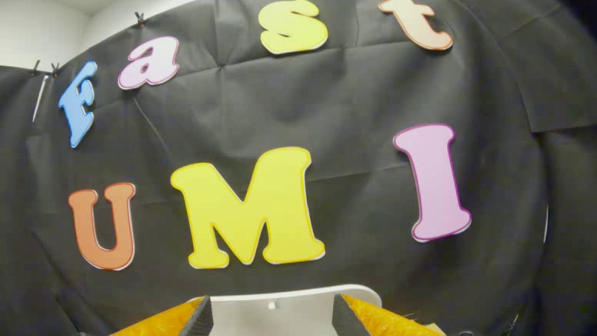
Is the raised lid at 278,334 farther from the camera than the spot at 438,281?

nope

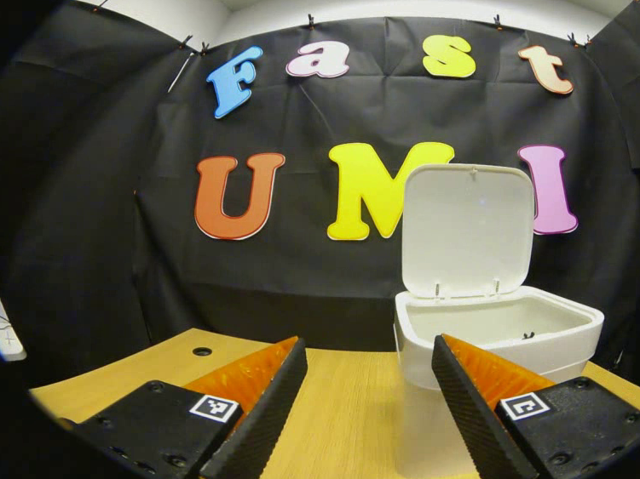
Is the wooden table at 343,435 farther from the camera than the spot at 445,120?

nope

